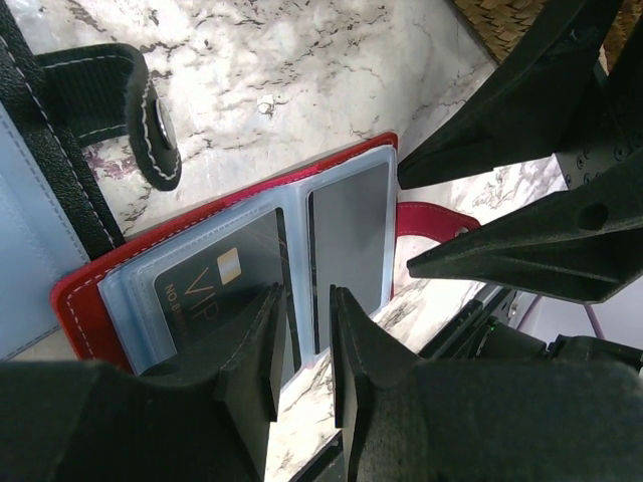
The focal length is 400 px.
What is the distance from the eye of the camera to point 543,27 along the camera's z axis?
144 millimetres

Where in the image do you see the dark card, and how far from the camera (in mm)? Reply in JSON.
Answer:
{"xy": [226, 286], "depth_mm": 132}

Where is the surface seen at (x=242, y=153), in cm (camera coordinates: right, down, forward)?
(-2.8, -3.2, 13.5)

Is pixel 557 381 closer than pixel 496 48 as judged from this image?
Yes

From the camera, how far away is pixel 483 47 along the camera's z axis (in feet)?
0.775

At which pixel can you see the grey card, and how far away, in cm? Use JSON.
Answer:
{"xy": [351, 246], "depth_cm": 18.5}

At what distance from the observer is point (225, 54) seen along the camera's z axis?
0.389ft

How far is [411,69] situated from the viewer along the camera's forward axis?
0.625ft

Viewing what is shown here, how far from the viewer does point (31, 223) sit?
89mm

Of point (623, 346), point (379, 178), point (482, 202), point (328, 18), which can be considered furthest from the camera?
point (623, 346)

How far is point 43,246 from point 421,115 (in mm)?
181

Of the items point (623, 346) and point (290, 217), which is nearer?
point (290, 217)

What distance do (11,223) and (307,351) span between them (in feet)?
0.425

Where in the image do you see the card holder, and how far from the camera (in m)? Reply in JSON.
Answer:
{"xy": [75, 302], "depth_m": 0.099}

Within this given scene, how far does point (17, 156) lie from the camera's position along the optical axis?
3.26 inches

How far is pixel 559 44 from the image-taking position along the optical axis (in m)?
0.139

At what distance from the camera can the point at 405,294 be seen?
26.9cm

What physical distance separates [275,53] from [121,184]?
0.217 ft

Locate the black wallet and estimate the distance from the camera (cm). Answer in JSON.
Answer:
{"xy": [101, 70], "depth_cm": 9.2}

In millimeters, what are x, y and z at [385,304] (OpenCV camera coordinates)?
(36, 35, 234)

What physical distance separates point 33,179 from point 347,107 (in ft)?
0.382
